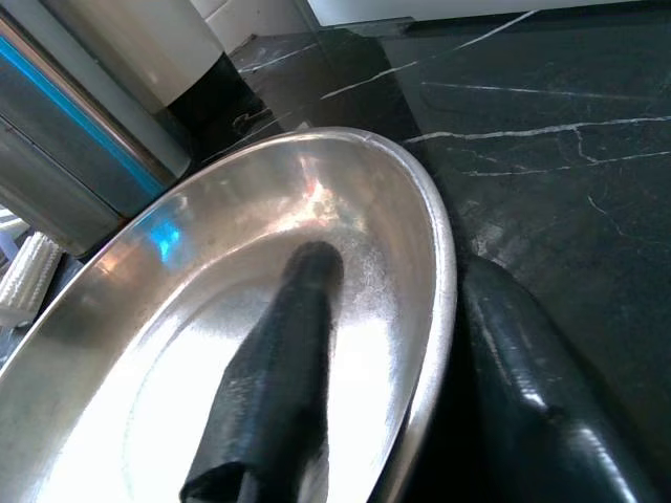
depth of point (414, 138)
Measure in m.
Depth: 0.179 m.

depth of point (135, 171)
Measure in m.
Depth: 0.264 m.

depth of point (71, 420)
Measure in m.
Depth: 0.178 m.

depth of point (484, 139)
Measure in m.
Depth: 0.156 m.

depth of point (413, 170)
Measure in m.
Depth: 0.122 m.

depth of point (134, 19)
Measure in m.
Depth: 0.311 m.

